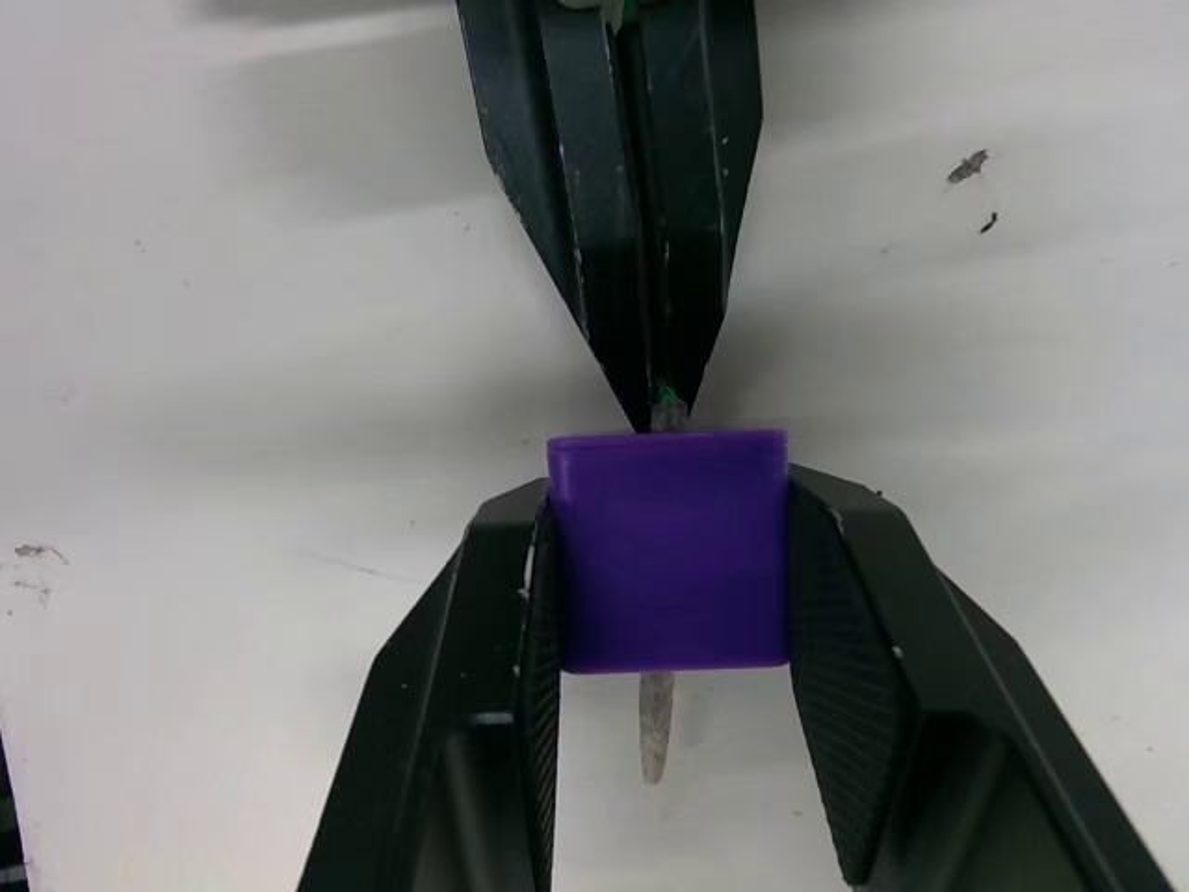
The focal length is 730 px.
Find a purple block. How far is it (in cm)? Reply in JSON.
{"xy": [669, 552], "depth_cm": 8.4}
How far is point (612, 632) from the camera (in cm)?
8.4
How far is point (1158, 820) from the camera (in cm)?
11.2
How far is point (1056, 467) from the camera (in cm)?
11.4
